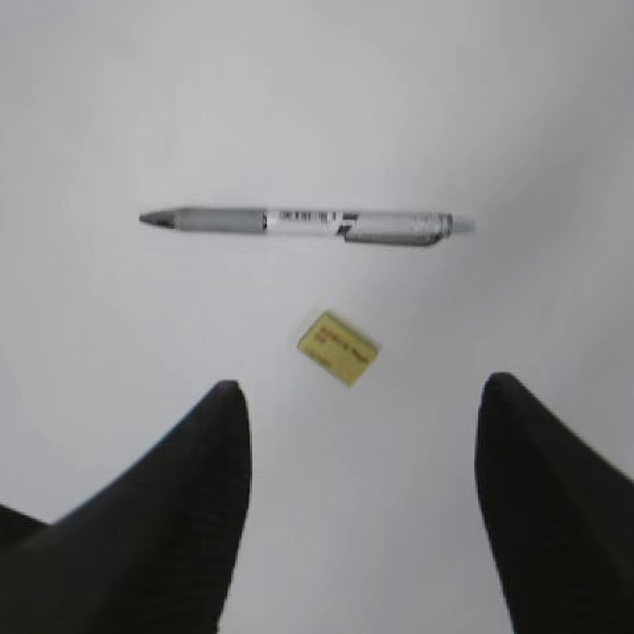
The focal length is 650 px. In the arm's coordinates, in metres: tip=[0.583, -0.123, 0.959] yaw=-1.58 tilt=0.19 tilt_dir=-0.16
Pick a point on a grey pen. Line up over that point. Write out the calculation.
Grey pen: at (307, 222)
Where the gripper would land: (347, 253)
Error right in the picture ≈ -0.018 m
Error up in the picture ≈ 0.016 m
Picture right, in the arm's axes = (cos(yaw), sin(yaw)) = (cos(-1.58), sin(-1.58)) = (-0.009, -1.000)
Picture up, in the arm's axes = (-sin(yaw), cos(yaw)) = (1.000, -0.009)
Move = error right × picture right + error up × picture up = -0.018 × (-0.009, -1.000) + 0.016 × (1.000, -0.009) = (0.016, 0.018) m
Goal = tip + move = (0.583, -0.123) + (0.016, 0.018) = (0.599, -0.105) m
Distance to move = √(0.016² + 0.018²) = 0.024 m
Lined up to begin with (within 0.02 m)? 0.024 ≥ 0.02, so no
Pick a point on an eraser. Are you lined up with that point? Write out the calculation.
Eraser: at (341, 349)
Where the gripper would land: (347, 253)
Error right in the picture ≈ -0.004 m
Error up in the picture ≈ -0.043 m
Picture right, in the arm's axes = (cos(yaw), sin(yaw)) = (cos(-1.58), sin(-1.58)) = (-0.009, -1.000)
Picture up, in the arm's axes = (-sin(yaw), cos(yaw)) = (1.000, -0.009)
Move = error right × picture right + error up × picture up = -0.004 × (-0.009, -1.000) + (-0.043) × (1.000, -0.009) = (-0.043, 0.004) m
Goal = tip + move = (0.583, -0.123) + (-0.043, 0.004) = (0.540, -0.119) m
Distance to move = √((-0.043)² + 0.004²) = 0.043 m
Lined up (within 0.02 m)? 0.043 ≥ 0.02, so no
